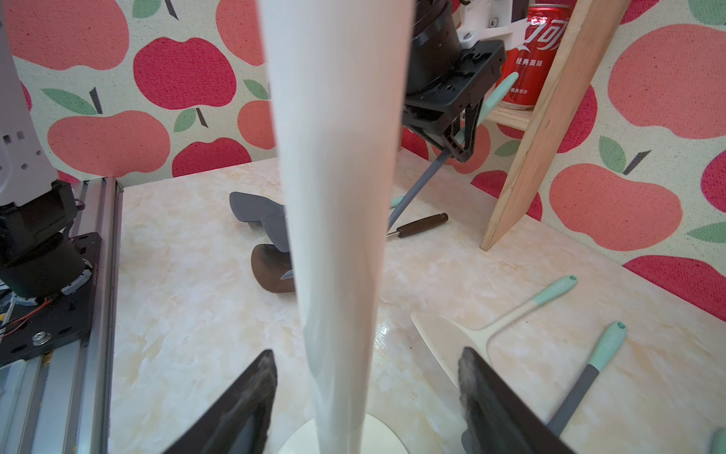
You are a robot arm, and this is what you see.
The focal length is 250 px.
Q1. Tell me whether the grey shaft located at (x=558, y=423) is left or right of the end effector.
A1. right

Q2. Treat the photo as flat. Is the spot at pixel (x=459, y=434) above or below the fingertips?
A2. below

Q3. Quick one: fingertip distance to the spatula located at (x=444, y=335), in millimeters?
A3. 265 mm

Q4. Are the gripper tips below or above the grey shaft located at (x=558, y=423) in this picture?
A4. above

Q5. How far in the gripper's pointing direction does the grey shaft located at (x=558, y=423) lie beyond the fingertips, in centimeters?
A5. 8.3 cm

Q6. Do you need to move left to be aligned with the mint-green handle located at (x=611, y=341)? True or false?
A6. false

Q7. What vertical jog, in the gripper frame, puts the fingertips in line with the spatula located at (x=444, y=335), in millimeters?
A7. down by 180 mm

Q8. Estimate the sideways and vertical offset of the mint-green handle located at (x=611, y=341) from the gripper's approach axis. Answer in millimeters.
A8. right by 313 mm, then down by 189 mm

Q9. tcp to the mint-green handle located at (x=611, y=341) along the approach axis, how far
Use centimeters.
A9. 16.5 cm

